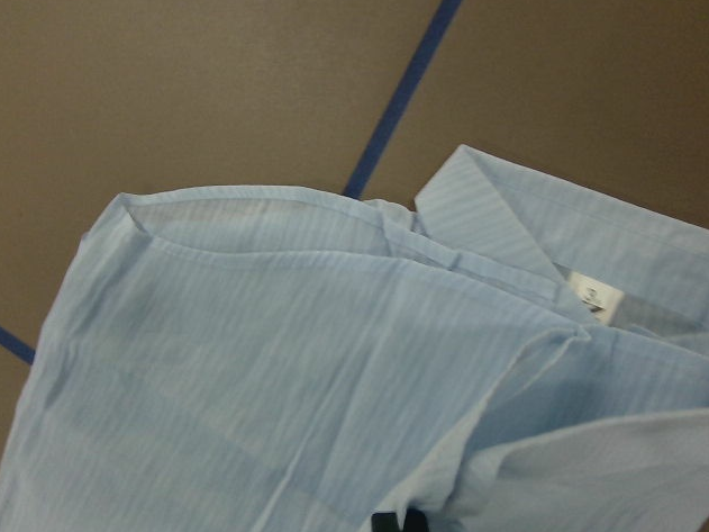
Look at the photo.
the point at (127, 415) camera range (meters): 0.309
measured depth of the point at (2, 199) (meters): 0.332
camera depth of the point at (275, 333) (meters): 0.289
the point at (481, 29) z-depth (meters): 0.269
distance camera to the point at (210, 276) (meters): 0.300
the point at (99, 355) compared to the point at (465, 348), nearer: point at (465, 348)
